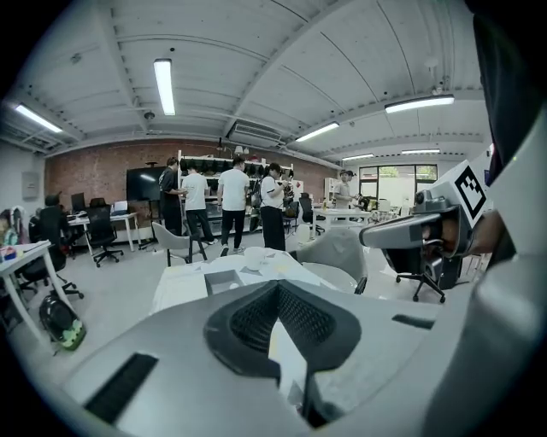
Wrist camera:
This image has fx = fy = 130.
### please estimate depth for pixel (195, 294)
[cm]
About 32.3 centimeters

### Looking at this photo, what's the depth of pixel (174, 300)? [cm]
About 28.3 centimeters

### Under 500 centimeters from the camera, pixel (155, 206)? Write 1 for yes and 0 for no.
1

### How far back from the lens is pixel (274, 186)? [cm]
About 185.1 centimeters

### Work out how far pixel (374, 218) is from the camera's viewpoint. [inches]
About 100.7 inches

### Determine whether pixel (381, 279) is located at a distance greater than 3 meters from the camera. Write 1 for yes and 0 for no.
0

